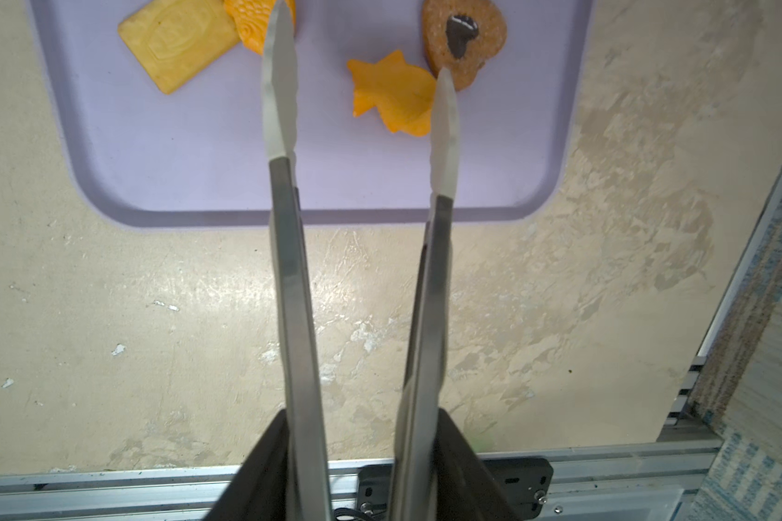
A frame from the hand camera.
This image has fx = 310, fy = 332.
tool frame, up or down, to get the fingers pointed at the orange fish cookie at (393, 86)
up
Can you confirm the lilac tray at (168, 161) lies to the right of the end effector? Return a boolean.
False
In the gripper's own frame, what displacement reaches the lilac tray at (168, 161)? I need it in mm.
125 left, 48 up, 137 forward
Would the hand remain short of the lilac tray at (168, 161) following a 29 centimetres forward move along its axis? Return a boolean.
False
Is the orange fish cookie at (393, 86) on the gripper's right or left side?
right
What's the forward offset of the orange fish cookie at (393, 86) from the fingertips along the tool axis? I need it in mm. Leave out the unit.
143
